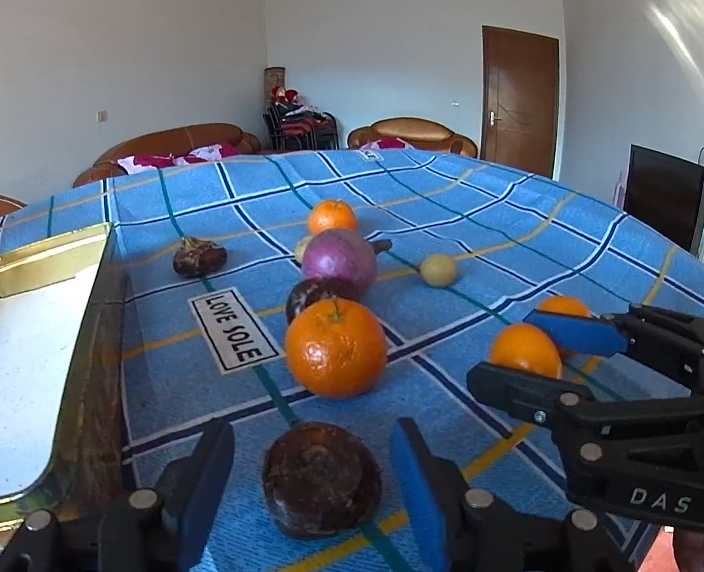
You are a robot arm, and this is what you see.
> How much farther from the viewer is the spot at pixel (53, 262) than the spot at pixel (379, 568)?
The spot at pixel (53, 262) is more remote from the camera than the spot at pixel (379, 568) by 6.5in.
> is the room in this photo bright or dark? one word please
bright
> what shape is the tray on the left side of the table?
it looks rectangular with rounded corners.
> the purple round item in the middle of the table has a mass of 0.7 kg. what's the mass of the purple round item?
0.7 kg
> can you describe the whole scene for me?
a table covered with a blue checked cloth has oranges, a purple onion-like item, some dark round produce and a gold-edged tray on it. black and blue gripper jaws reach in from the bottom and right. behind the table are brown leather sofas, a stack of chairs, a wooden door and a dark screen.
